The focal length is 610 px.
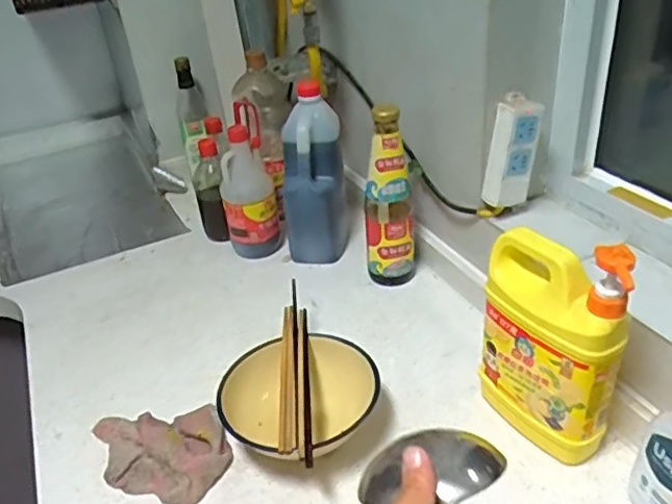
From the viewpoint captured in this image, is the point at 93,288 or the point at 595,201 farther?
the point at 93,288

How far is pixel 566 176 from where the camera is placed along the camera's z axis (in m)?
0.817

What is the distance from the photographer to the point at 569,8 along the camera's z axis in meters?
0.720

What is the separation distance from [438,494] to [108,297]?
821 millimetres

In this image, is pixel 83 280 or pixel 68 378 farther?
pixel 83 280

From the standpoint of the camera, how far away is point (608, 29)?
0.711 metres

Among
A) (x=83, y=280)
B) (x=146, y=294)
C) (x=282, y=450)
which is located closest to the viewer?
(x=282, y=450)

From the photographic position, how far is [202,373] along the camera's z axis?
32.80 inches

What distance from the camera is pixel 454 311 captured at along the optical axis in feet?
2.903

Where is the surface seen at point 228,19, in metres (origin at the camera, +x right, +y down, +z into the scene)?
(-0.202, -0.438, 1.149)

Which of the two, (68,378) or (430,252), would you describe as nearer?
(68,378)

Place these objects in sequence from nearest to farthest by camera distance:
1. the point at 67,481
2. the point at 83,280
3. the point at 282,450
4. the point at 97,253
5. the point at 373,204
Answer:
the point at 282,450
the point at 67,481
the point at 373,204
the point at 83,280
the point at 97,253

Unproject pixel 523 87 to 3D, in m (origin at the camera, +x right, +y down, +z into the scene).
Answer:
(0.236, -0.206, 0.768)

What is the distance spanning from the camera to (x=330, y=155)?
0.995 m

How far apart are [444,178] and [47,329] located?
688 mm

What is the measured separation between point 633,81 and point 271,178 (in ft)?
2.076

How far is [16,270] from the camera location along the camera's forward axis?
4.228ft

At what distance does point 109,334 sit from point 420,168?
0.539 m

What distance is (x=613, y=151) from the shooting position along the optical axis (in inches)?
32.89

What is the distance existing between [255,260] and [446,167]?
392 mm

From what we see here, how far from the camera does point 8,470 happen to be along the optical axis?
136.4 centimetres

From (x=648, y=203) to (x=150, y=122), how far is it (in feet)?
3.663

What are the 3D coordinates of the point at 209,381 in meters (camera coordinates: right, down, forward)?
(-0.171, 0.176, 0.828)
